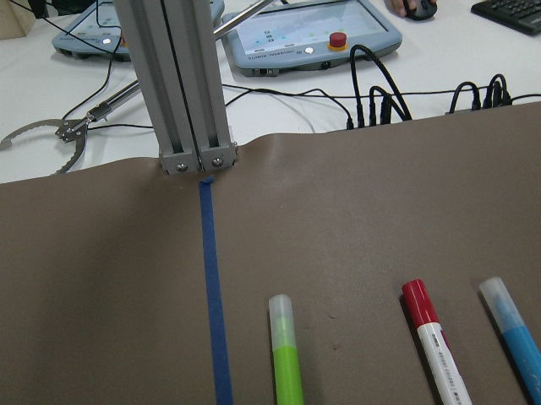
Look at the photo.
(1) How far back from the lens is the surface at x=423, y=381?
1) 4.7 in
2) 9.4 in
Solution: 2)
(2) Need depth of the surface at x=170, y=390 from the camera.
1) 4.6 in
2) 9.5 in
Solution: 2)
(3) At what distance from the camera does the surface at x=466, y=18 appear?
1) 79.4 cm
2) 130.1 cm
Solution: 1)
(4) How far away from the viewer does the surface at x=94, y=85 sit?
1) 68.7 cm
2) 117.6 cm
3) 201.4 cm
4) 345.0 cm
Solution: 1)
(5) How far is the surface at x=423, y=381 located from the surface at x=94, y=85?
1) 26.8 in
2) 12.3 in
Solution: 1)
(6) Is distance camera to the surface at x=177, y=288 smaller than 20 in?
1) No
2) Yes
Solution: 2)
